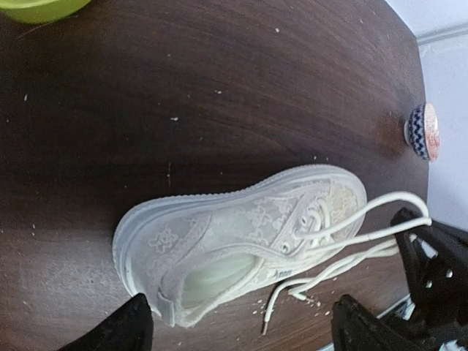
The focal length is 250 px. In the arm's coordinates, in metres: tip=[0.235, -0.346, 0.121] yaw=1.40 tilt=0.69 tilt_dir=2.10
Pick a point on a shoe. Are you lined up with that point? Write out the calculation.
Shoe: pixel (194, 251)
Going straight down, the gripper lands at: (206, 281)
Error right in the image ≈ -0.005 m
Error up in the image ≈ 0.016 m
Image right, in the arm's axes = (cos(yaw), sin(yaw)) = (cos(1.40), sin(1.40)) = (0.170, 0.985)
Image up, in the arm's axes = (-sin(yaw), cos(yaw)) = (-0.985, 0.170)
Move = error right × image right + error up × image up = -0.005 × (0.170, 0.985) + 0.016 × (-0.985, 0.170) = (-0.017, -0.002) m
Target = tip + move = (0.235, -0.346) + (-0.017, -0.002) = (0.218, -0.348) m
Length of the move = √((-0.017)² + (-0.002)²) = 0.017 m
Lined up (within 0.02 m)? 0.017 < 0.02, so yes
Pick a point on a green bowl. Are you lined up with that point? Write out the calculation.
Green bowl: pixel (55, 12)
Going straight down, the gripper lands at: (206, 281)
Error right in the image ≈ -0.101 m
Error up in the image ≈ 0.168 m
Image right, in the arm's axes = (cos(yaw), sin(yaw)) = (cos(1.40), sin(1.40)) = (0.170, 0.985)
Image up, in the arm's axes = (-sin(yaw), cos(yaw)) = (-0.985, 0.170)
Move = error right × image right + error up × image up = -0.101 × (0.170, 0.985) + 0.168 × (-0.985, 0.170) = (-0.183, -0.071) m
Target = tip + move = (0.235, -0.346) + (-0.183, -0.071) = (0.052, -0.417) m
Length of the move = √((-0.183)² + (-0.071)²) = 0.196 m
Lined up (within 0.02 m)? 0.196 ≥ 0.02, so no
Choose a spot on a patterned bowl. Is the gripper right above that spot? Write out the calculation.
Patterned bowl: pixel (421, 127)
Going straight down, the gripper lands at: (206, 281)
Error right in the image ≈ 0.398 m
Error up in the image ≈ 0.152 m
Image right, in the arm's axes = (cos(yaw), sin(yaw)) = (cos(1.40), sin(1.40)) = (0.170, 0.985)
Image up, in the arm's axes = (-sin(yaw), cos(yaw)) = (-0.985, 0.170)
Move = error right × image right + error up × image up = 0.398 × (0.170, 0.985) + 0.152 × (-0.985, 0.170) = (-0.082, 0.418) m
Target = tip + move = (0.235, -0.346) + (-0.082, 0.418) = (0.153, 0.072) m
Length of the move = √((-0.082)² + 0.418²) = 0.426 m
Lined up (within 0.02 m)? 0.426 ≥ 0.02, so no
